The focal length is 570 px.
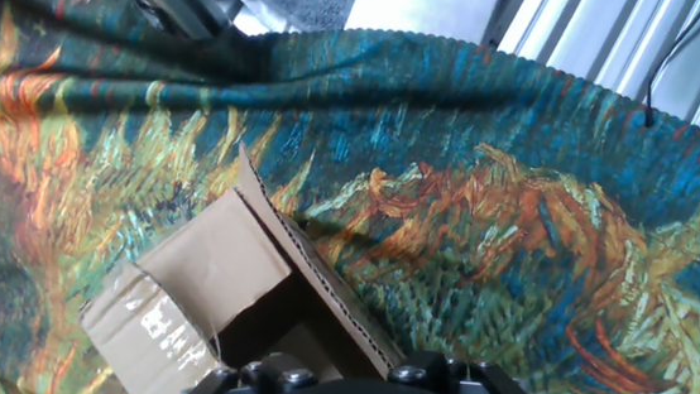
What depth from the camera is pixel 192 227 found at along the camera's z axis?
310 millimetres

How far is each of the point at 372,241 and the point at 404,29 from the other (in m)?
0.164

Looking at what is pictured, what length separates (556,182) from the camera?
1.425 feet

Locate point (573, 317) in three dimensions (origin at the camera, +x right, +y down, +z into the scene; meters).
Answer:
(0.166, 0.090, 0.422)

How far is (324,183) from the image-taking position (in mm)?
449

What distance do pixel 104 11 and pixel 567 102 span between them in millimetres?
350

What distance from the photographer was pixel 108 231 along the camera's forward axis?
457mm

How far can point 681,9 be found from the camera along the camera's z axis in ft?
1.458

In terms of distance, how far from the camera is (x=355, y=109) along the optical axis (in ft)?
1.468

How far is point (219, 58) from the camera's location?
430mm

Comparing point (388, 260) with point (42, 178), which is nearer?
point (388, 260)

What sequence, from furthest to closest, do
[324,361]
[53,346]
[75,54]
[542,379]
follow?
[75,54] → [53,346] → [542,379] → [324,361]

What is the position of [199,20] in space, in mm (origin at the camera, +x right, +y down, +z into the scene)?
(-104, -121, 398)

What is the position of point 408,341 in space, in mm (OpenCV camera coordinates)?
(44, 108, 426)

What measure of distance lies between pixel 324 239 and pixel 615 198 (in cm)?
22.4

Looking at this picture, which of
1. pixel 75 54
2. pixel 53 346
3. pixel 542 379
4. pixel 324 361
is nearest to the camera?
pixel 324 361

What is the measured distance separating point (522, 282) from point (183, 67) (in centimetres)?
31.0

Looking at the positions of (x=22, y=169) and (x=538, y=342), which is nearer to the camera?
(x=538, y=342)

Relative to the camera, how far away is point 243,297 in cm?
30.1

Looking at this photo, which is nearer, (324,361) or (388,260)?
(324,361)

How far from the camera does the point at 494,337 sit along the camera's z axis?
42.4cm

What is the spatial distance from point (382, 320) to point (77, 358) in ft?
0.773

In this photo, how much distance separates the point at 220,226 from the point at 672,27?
0.379m
